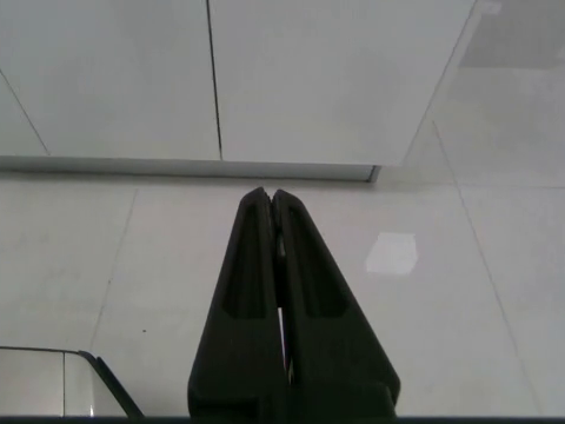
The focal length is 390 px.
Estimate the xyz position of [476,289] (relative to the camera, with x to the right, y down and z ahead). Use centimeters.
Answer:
(36.4, 14.6, 76.5)

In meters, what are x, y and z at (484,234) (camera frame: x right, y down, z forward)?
(0.419, 0.049, 0.847)

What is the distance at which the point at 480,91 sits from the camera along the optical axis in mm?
1155

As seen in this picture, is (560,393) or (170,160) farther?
(170,160)

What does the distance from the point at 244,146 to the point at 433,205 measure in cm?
44.4

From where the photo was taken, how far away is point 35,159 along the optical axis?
0.845 meters

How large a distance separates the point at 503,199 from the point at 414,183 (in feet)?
0.627

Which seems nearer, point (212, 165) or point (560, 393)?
point (560, 393)

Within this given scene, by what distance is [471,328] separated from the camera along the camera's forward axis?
0.715 meters

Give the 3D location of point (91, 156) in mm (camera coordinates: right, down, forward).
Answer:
(-399, -116, 772)

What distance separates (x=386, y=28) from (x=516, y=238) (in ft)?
1.739

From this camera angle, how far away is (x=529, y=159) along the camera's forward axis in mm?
996

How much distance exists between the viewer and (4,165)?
2.826 feet

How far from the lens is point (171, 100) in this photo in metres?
0.674

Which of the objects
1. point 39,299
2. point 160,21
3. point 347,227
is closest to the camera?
point 160,21

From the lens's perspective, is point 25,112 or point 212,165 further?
point 212,165

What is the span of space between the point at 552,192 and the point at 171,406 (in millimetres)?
927

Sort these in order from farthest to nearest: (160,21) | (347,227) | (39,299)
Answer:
1. (347,227)
2. (39,299)
3. (160,21)

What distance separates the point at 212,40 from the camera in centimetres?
59.4

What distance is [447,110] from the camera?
3.601ft

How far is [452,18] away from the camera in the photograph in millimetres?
588

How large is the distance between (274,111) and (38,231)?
557 mm

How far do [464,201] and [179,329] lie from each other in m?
0.671
